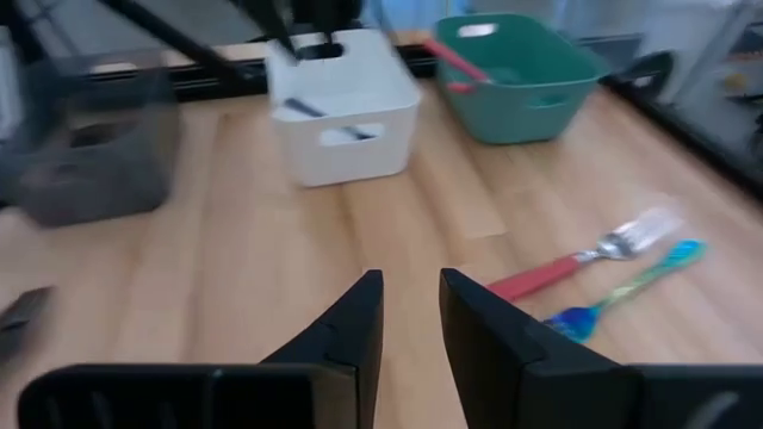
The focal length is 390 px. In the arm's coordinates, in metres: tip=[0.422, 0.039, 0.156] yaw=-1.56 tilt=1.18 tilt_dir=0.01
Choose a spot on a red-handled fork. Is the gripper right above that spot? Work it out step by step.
Red-handled fork: at (628, 240)
Going straight down, the gripper lands: below the picture
Gap right in the picture ≈ 0.209 m
Gap up in the picture ≈ 0.166 m
Picture right, in the arm's axes = (cos(yaw), sin(yaw)) = (cos(-1.56), sin(-1.56)) = (0.011, -1.000)
Picture up, in the arm's axes = (-sin(yaw), cos(yaw)) = (1.000, 0.011)
Move = gap right · picture right + gap up · picture up = 0.209 · (0.011, -1.000) + 0.166 · (1.000, 0.011) = (0.168, -0.207) m
Target = tip + move = (0.422, 0.039) + (0.168, -0.207) = (0.590, -0.168) m
Distance to move = √(0.168² + (-0.207)²) = 0.267 m
Lined up (within 0.02 m)? 0.267 ≥ 0.02, so no
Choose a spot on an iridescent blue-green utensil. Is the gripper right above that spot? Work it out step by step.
Iridescent blue-green utensil: at (574, 322)
Going straight down, the gripper lands: below the picture
Gap right in the picture ≈ 0.129 m
Gap up in the picture ≈ 0.084 m
Picture right, in the arm's axes = (cos(yaw), sin(yaw)) = (cos(-1.56), sin(-1.56)) = (0.011, -1.000)
Picture up, in the arm's axes = (-sin(yaw), cos(yaw)) = (1.000, 0.011)
Move = gap right · picture right + gap up · picture up = 0.129 · (0.011, -1.000) + 0.084 · (1.000, 0.011) = (0.085, -0.128) m
Target = tip + move = (0.422, 0.039) + (0.085, -0.128) = (0.507, -0.089) m
Distance to move = √(0.085² + (-0.128)²) = 0.154 m
Lined up (within 0.02 m)? 0.154 ≥ 0.02, so no
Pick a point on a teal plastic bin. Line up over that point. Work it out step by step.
Teal plastic bin: at (518, 109)
Going straight down, the gripper lands: below the picture
Gap right in the picture ≈ 0.132 m
Gap up in the picture ≈ 0.301 m
Picture right, in the arm's axes = (cos(yaw), sin(yaw)) = (cos(-1.56), sin(-1.56)) = (0.011, -1.000)
Picture up, in the arm's axes = (-sin(yaw), cos(yaw)) = (1.000, 0.011)
Move = gap right · picture right + gap up · picture up = 0.132 · (0.011, -1.000) + 0.301 · (1.000, 0.011) = (0.302, -0.129) m
Target = tip + move = (0.422, 0.039) + (0.302, -0.129) = (0.724, -0.090) m
Distance to move = √(0.302² + (-0.129)²) = 0.328 m
Lined up before the move (within 0.02 m)? 0.328 ≥ 0.02, so no
